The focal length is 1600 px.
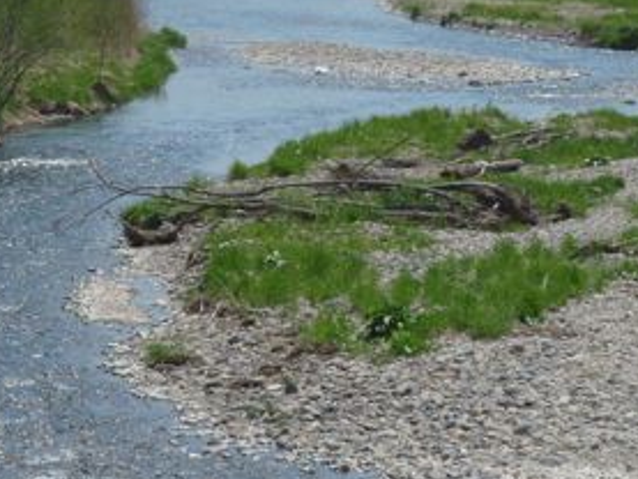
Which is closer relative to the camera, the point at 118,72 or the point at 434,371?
the point at 434,371

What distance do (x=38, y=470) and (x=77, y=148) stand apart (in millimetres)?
24479

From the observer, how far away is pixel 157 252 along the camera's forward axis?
30.4 metres

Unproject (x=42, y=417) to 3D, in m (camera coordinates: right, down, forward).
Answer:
(-3.57, 2.30, 20.89)

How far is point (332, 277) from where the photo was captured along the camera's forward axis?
25.8 metres

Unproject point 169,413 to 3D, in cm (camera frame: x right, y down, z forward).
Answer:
(-195, 226, 2104)

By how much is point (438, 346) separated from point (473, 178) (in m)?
11.2

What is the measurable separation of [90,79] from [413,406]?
1338 inches

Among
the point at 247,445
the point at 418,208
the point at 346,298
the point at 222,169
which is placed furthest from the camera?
the point at 222,169

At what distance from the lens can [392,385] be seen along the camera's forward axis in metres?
21.4

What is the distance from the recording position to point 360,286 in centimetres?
2513

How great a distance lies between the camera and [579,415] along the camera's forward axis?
19.8 metres

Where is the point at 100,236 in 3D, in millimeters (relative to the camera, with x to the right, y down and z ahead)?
(-4380, -75, 32084)

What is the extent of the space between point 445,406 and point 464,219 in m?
9.91

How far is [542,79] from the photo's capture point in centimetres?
5839

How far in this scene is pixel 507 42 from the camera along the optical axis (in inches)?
2896

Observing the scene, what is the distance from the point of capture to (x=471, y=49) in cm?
6957

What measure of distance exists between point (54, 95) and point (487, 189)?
22.5m

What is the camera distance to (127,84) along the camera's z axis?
53.5m

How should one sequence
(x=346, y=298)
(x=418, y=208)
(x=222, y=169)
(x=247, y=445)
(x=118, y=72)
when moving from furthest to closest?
(x=118, y=72)
(x=222, y=169)
(x=418, y=208)
(x=346, y=298)
(x=247, y=445)

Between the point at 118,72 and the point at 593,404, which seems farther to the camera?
the point at 118,72

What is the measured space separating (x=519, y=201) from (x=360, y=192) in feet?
11.3
